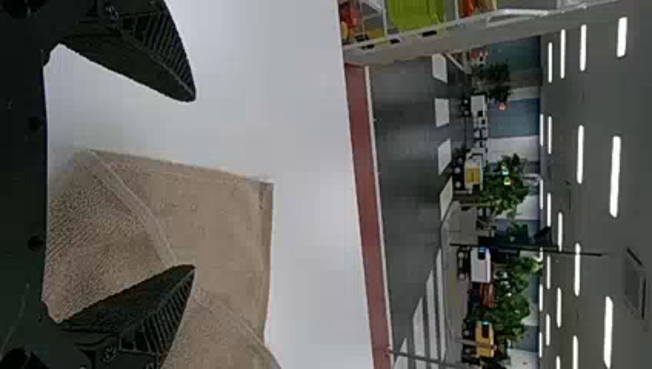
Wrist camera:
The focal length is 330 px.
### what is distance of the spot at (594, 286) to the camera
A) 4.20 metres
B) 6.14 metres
B

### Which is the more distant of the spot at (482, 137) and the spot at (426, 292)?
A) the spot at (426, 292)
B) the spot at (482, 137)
B

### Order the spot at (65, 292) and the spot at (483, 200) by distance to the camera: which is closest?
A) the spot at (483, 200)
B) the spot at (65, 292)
B

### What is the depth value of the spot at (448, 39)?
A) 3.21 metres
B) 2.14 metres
B

